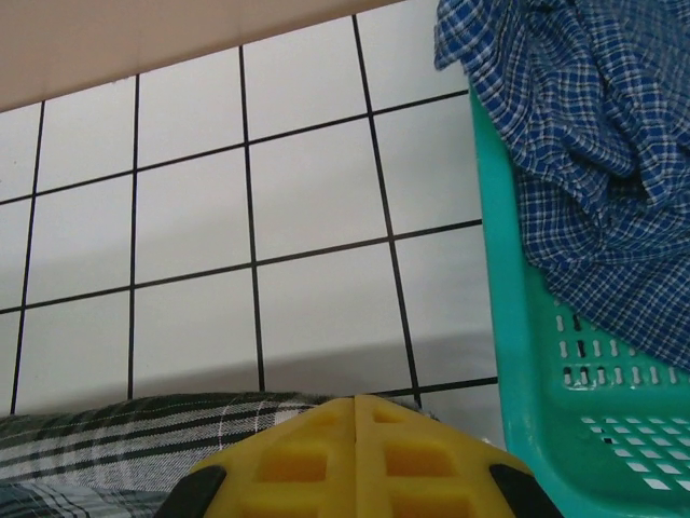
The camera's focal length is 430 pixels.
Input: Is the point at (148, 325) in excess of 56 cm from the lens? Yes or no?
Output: No
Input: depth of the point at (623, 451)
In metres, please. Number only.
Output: 0.182
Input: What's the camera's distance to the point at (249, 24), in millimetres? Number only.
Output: 350
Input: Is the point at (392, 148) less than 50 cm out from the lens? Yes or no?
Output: Yes
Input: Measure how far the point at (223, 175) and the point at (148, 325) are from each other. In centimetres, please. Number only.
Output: 12.6
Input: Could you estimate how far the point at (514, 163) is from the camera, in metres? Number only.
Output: 0.175
